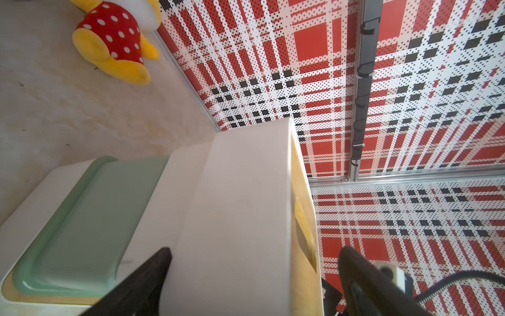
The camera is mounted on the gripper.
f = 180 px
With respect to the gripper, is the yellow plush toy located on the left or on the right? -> Left
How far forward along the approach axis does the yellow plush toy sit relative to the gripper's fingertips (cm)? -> About 24.9 centimeters
